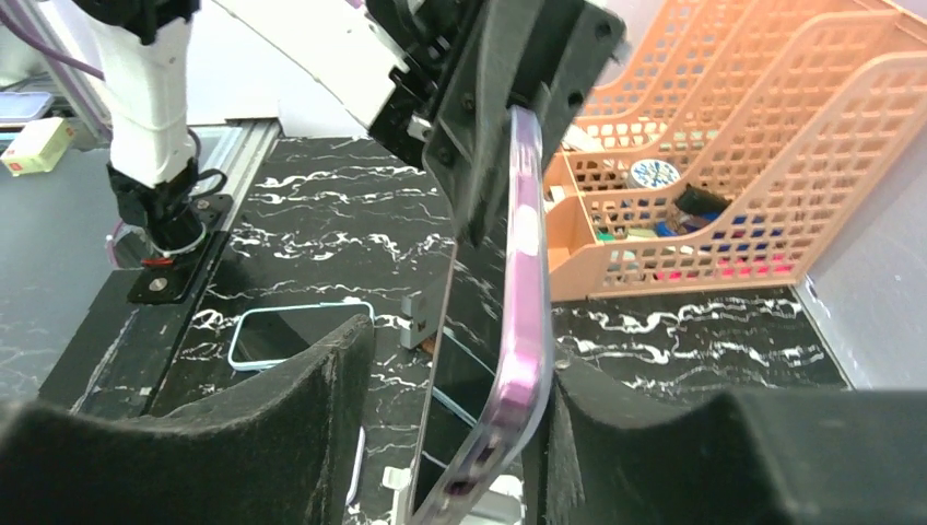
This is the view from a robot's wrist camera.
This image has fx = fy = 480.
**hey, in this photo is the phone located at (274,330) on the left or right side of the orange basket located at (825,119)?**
left

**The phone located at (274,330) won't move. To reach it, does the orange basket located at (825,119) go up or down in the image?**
down

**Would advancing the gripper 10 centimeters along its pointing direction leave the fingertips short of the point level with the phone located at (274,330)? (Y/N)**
Y

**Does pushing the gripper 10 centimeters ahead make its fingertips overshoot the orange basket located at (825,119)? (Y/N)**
N

